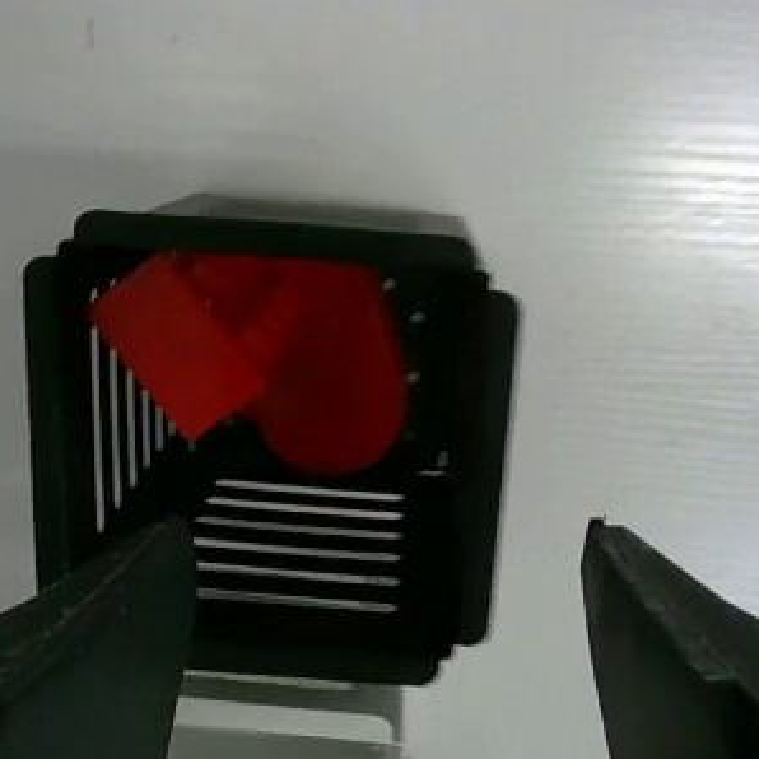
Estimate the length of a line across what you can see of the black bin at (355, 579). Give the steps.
Real size ≈ 8.5 cm
Edge pixels: (32, 419), (502, 457)
Size in the image = √((502 − 32)² + (457 − 419)²) = 472 px
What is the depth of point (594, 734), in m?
0.32
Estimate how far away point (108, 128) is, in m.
0.27
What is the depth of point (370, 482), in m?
0.27
